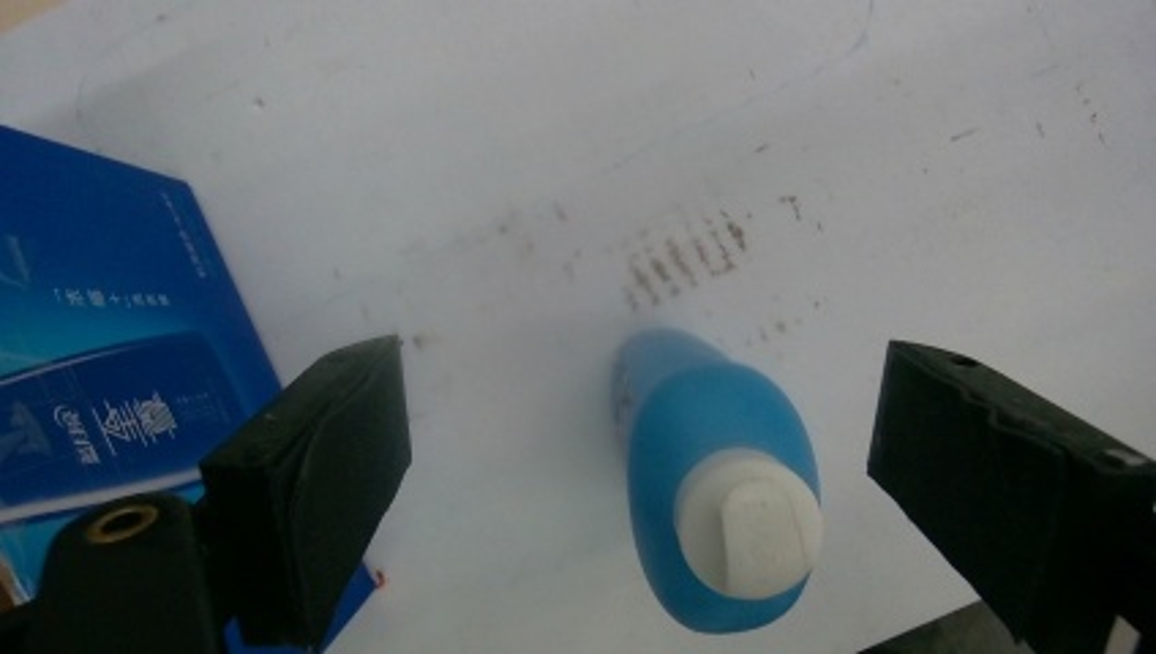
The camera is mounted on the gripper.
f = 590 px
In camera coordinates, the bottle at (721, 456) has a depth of 140 millimetres.
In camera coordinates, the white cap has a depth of 125 millimetres.
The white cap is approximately 32 millimetres in width.
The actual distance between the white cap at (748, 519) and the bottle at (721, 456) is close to 18 millimetres.
